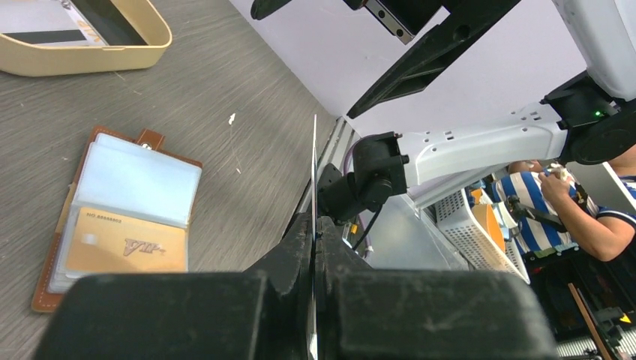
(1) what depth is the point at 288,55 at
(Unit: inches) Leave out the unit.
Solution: 27.2
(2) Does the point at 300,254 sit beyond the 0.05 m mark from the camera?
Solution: yes
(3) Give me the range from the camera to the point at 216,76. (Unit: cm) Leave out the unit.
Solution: 48.5
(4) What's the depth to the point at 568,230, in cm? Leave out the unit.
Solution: 124.0
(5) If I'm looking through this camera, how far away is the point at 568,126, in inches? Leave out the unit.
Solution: 14.9
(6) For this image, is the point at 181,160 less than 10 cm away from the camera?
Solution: no
